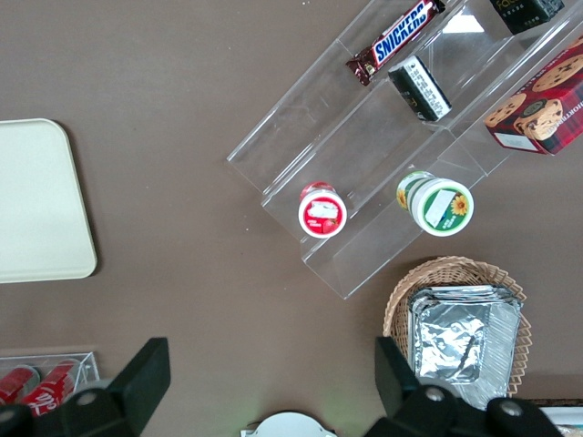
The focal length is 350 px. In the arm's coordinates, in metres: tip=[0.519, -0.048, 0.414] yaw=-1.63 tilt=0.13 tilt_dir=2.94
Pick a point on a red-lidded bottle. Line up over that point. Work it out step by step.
Red-lidded bottle: pixel (322, 209)
Spot straight below the gripper: (294, 194)
Offset right in the picture ≈ 0.034 m
Offset up in the picture ≈ -0.001 m
Picture right, in the arm's axes = (cos(yaw), sin(yaw)) = (cos(-1.63), sin(-1.63)) = (-0.059, -0.998)
Picture up, in the arm's axes = (-sin(yaw), cos(yaw)) = (0.998, -0.059)
Move = offset right × picture right + offset up × picture up = 0.034 × (-0.059, -0.998) + (-0.001) × (0.998, -0.059) = (-0.003, -0.034) m
Target = tip + move = (0.519, -0.048) + (-0.003, -0.034) = (0.516, -0.082) m
Length of the move = √((-0.003)² + (-0.034)²) = 0.034 m
Lined up before the move (within 0.02 m)? 0.034 ≥ 0.02, so no
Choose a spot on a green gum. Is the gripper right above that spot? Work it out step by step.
Green gum: pixel (435, 203)
Spot straight below the gripper: (294, 194)
Offset right in the picture ≈ 0.138 m
Offset up in the picture ≈ 0.018 m (measured parallel to the ground, though from here the point appears below the landing spot)
Picture right, in the arm's axes = (cos(yaw), sin(yaw)) = (cos(-1.63), sin(-1.63)) = (-0.059, -0.998)
Picture up, in the arm's axes = (-sin(yaw), cos(yaw)) = (0.998, -0.059)
Move = offset right × picture right + offset up × picture up = 0.138 × (-0.059, -0.998) + 0.018 × (0.998, -0.059) = (0.010, -0.139) m
Target = tip + move = (0.519, -0.048) + (0.010, -0.139) = (0.529, -0.187) m
Length of the move = √(0.010² + (-0.139)²) = 0.139 m
Lined up (within 0.02 m)? 0.139 ≥ 0.02, so no
